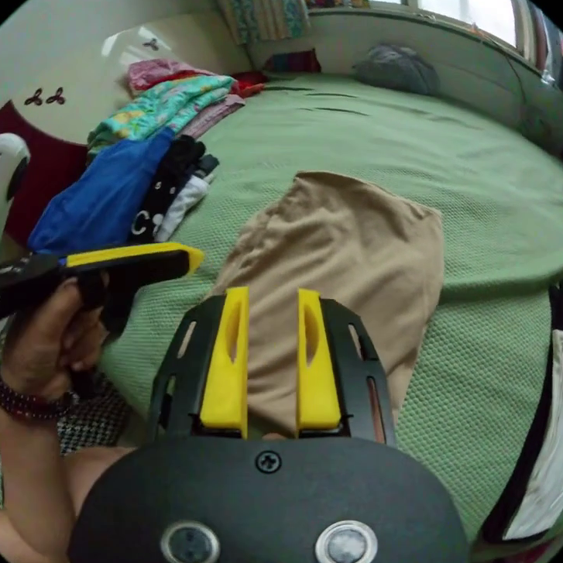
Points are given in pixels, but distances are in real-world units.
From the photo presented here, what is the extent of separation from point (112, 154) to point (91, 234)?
0.241 meters

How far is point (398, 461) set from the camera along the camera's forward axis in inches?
1.60

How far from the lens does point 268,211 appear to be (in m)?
0.383

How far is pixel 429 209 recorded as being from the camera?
1.083 feet

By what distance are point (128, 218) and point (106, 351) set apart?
0.967 ft

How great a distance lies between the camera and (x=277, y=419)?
251 mm

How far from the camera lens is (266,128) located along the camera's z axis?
0.686 m

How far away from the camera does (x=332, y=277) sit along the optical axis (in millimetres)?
311

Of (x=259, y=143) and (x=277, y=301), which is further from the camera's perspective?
(x=259, y=143)

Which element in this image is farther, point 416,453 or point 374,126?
point 374,126

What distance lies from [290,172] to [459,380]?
20.87 inches

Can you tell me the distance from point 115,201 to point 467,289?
676 millimetres

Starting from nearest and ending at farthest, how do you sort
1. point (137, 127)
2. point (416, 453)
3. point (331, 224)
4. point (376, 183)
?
1. point (416, 453)
2. point (331, 224)
3. point (376, 183)
4. point (137, 127)

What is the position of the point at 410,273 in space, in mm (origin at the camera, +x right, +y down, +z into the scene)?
(187, -14, 284)

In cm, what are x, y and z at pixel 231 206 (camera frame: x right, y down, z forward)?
(-10.7, -16.5, 45.3)

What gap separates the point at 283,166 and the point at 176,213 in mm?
283

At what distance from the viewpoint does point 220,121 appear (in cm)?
85.4

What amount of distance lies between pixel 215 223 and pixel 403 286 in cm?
37.1

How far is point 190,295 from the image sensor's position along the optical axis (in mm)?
377

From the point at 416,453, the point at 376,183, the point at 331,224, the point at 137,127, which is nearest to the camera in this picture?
the point at 416,453

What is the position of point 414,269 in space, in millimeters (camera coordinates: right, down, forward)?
(196, -20, 285)

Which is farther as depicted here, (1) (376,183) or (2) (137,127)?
(2) (137,127)

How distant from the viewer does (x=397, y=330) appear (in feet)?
0.862
